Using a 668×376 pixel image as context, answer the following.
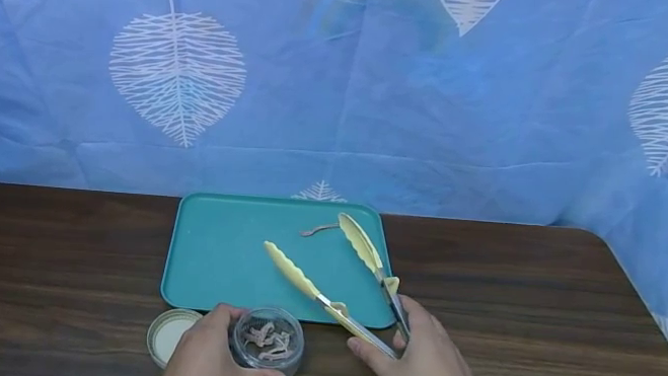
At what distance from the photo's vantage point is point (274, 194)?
75.6 cm

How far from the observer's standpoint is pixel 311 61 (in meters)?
0.558

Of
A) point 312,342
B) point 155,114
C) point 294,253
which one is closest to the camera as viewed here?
point 155,114

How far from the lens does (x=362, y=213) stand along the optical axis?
766 mm

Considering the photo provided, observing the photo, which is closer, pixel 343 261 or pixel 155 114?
pixel 155 114

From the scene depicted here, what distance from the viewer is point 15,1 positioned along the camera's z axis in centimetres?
42.2

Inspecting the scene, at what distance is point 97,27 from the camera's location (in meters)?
0.477

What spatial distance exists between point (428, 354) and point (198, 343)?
22.0 cm

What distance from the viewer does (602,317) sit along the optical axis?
75.5cm

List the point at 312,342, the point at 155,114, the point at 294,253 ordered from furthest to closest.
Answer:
the point at 294,253
the point at 312,342
the point at 155,114

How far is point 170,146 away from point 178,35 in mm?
200

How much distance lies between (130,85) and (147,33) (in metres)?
0.087

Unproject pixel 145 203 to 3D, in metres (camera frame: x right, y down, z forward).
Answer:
(-0.302, 0.032, 0.750)

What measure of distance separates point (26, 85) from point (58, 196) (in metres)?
0.285

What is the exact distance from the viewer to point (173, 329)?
1.907 feet

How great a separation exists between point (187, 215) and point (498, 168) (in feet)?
1.408

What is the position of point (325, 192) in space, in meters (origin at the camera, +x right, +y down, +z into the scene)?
(-0.015, 0.008, 0.763)

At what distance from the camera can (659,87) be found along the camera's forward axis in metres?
0.670

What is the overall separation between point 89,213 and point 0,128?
20.2 centimetres

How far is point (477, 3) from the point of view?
501 millimetres

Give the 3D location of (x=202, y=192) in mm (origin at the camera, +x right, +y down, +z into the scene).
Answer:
(-202, 9, 735)

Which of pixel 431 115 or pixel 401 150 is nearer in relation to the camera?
pixel 431 115
